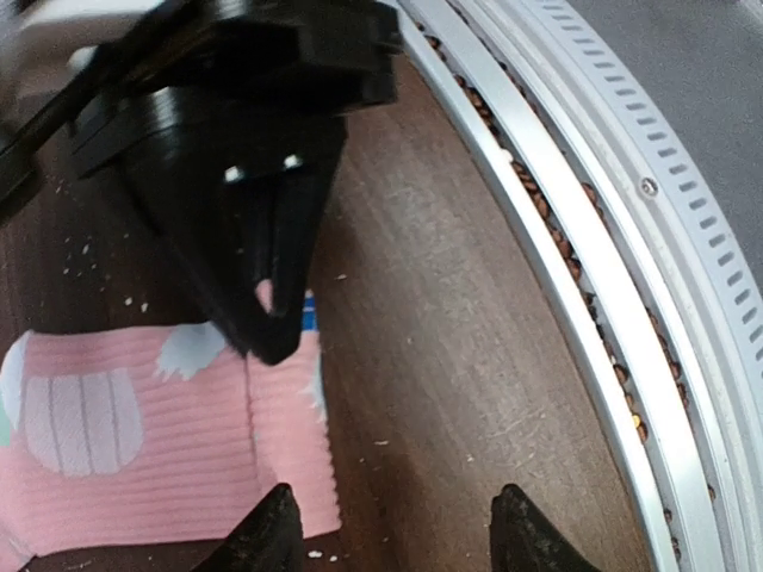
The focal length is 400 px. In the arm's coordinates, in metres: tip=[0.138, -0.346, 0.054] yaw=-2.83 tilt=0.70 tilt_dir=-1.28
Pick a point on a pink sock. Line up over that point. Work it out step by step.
Pink sock: at (152, 435)
Going straight down, the gripper lands at: (393, 476)
Error right in the image ~ -0.095 m
Error up in the image ~ 0.009 m
Image right, in the arm's axes = (cos(yaw), sin(yaw)) = (cos(-2.83), sin(-2.83)) = (-0.952, -0.307)
Image up, in the arm's axes = (-sin(yaw), cos(yaw)) = (0.307, -0.952)
Move = error right * image right + error up * image up = -0.095 * (-0.952, -0.307) + 0.009 * (0.307, -0.952) = (0.093, 0.021) m
New position = tip + move = (0.138, -0.346) + (0.093, 0.021) = (0.231, -0.325) m
Distance to move = sqrt(0.093**2 + 0.021**2) = 0.095 m
Lined up already (within 0.02 m)? 0.095 >= 0.02, so no
